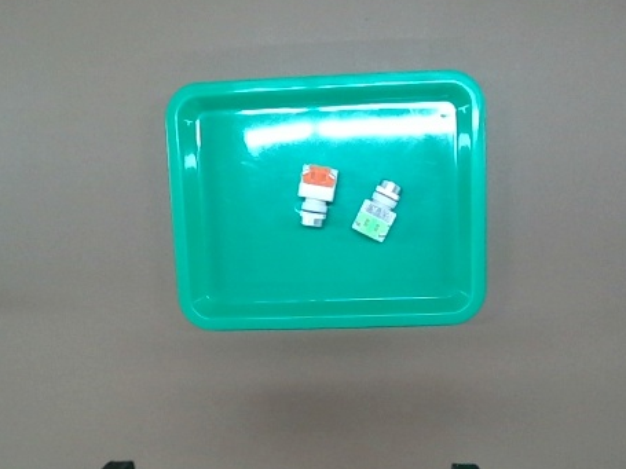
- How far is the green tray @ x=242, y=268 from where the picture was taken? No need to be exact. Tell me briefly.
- Somewhere near 60 cm.
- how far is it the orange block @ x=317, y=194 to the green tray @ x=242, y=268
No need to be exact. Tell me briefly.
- Around 12 cm, point to point.
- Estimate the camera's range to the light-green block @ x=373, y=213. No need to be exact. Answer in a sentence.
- I'd estimate 56 cm.
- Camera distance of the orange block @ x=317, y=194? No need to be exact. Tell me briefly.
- Roughly 56 cm from the viewpoint.
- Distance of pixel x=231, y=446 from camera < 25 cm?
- no
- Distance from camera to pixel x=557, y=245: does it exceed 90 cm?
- no
